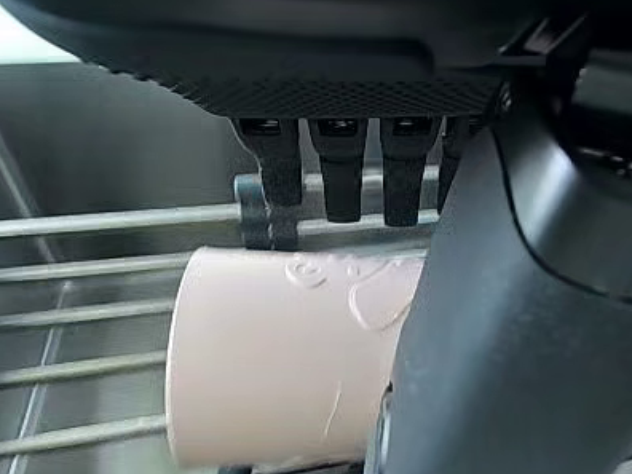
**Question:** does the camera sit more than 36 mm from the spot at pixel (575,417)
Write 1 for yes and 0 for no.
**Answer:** 1

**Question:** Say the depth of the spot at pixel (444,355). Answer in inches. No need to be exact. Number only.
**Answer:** 3

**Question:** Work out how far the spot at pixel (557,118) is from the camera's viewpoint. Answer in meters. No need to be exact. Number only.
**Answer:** 0.06

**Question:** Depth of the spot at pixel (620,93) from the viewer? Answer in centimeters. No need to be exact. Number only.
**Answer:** 6

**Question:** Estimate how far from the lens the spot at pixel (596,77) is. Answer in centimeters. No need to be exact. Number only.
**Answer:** 5

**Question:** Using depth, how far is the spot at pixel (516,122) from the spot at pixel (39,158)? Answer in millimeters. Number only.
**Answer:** 374

